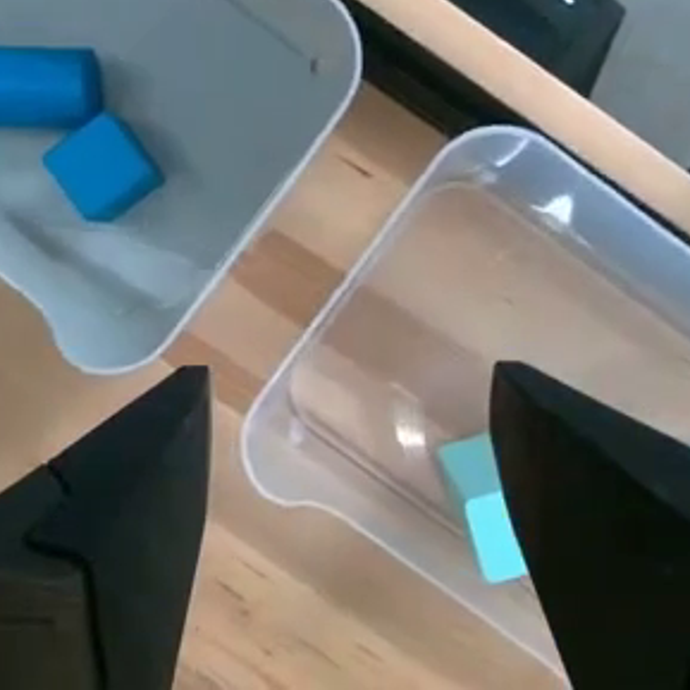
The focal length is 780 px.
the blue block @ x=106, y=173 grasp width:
1.3 inches
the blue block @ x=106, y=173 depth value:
11.5 inches
